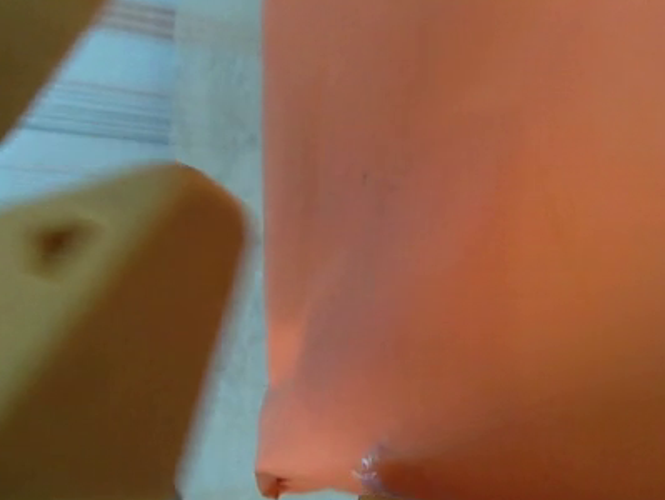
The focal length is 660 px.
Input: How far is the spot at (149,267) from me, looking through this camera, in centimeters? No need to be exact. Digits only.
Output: 6
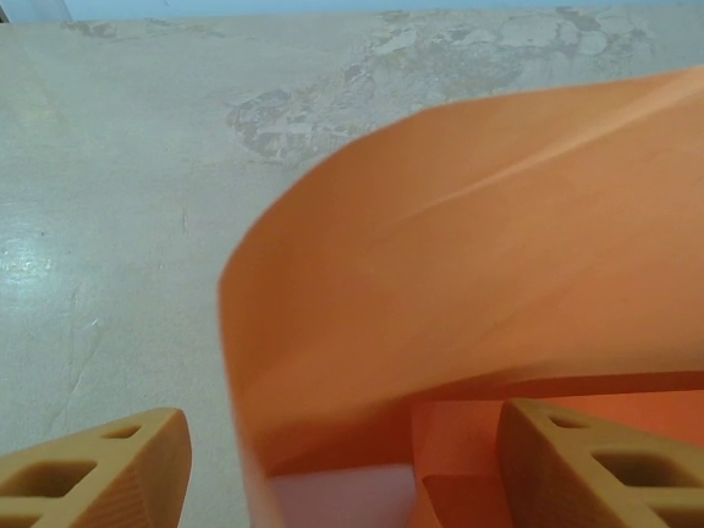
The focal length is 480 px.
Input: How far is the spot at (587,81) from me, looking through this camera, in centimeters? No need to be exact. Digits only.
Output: 40
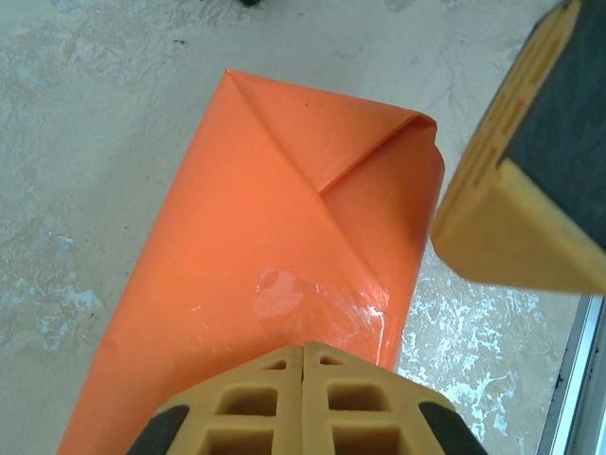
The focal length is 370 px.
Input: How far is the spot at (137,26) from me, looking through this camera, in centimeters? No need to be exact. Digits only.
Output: 31
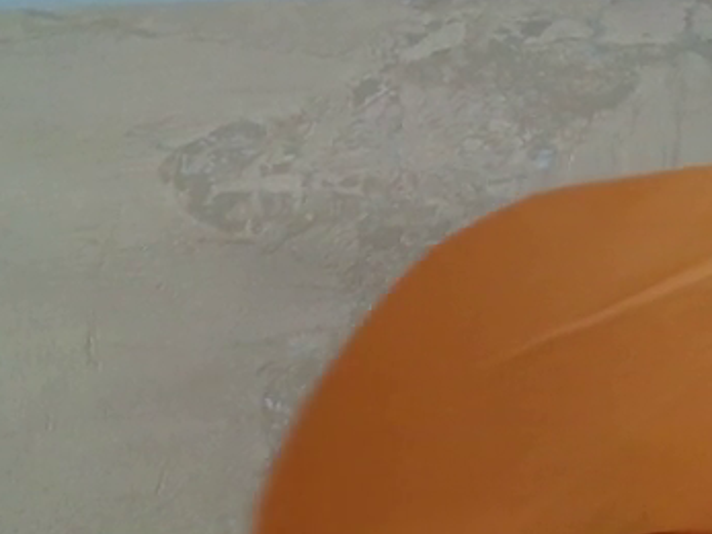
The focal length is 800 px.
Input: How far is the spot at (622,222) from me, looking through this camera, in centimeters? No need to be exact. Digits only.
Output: 9
